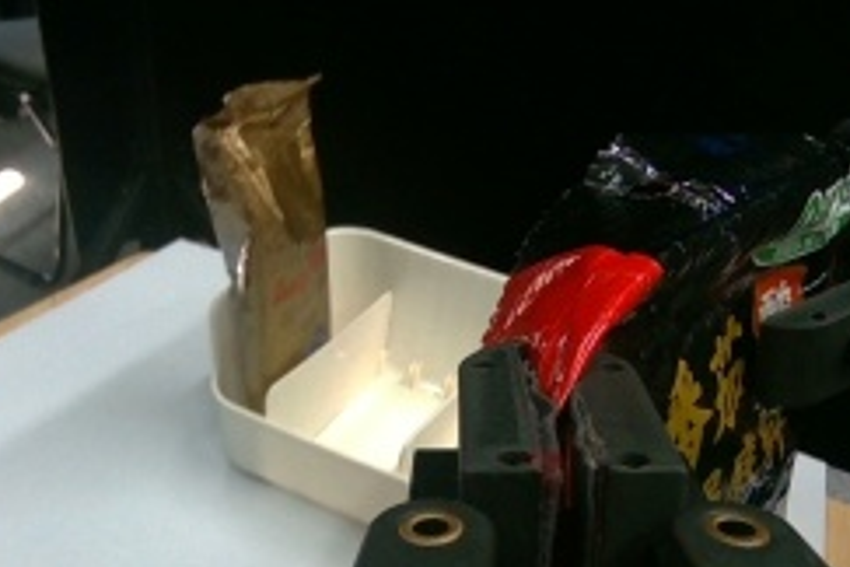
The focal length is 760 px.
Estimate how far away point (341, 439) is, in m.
0.439
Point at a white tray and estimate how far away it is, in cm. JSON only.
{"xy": [306, 446], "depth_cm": 36.2}
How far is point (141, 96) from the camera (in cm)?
138.8
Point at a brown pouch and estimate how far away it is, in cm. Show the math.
Pixel: (267, 229)
Endpoints: (253, 85), (271, 385)
Span in the image = √((271 − 253)² + (385 − 85)²) = 301 px
Physical span ≈ 14.1 cm
Distance = focal length × physical span ÷ span in the image = 760 × 14.1 ÷ 301 = 35.6 cm
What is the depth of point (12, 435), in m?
0.404
